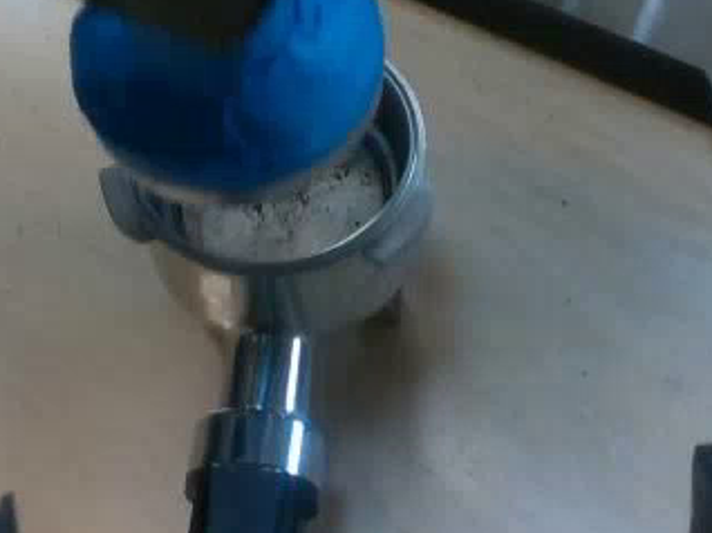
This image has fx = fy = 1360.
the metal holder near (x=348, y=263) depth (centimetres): 25.2
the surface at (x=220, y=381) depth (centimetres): 30.9
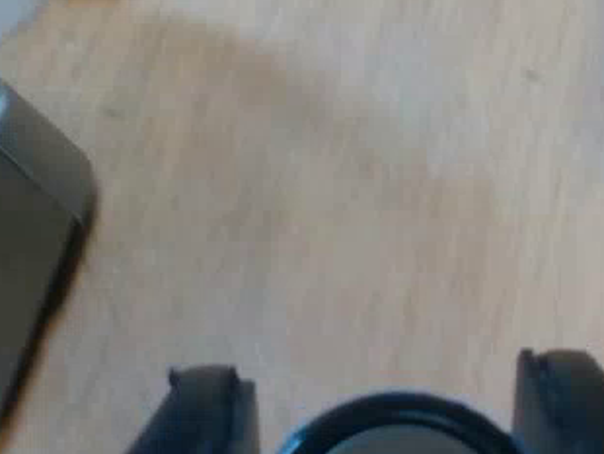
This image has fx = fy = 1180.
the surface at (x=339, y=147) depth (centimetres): 31.8
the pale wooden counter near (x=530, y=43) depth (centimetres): 32.5
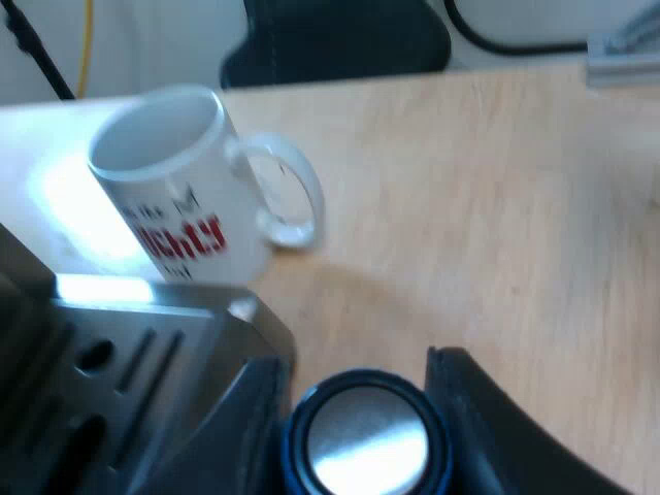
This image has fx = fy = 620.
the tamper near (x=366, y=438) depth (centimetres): 9.5
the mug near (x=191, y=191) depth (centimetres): 33.2
